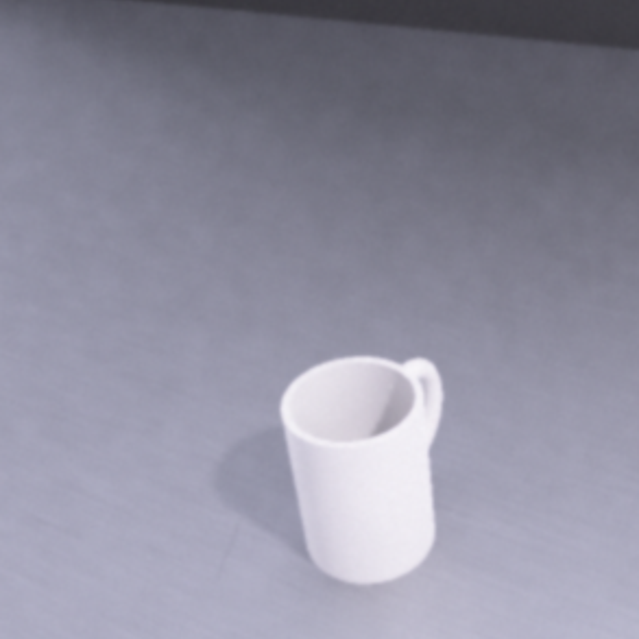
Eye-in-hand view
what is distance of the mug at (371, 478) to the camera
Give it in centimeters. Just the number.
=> 43.1
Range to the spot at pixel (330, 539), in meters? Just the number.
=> 0.459
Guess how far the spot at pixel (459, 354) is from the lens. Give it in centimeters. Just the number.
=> 61.4
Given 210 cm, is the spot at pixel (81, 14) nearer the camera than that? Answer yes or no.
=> Yes
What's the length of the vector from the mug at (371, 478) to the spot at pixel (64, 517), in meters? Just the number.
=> 0.198
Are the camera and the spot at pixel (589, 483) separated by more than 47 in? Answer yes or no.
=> No
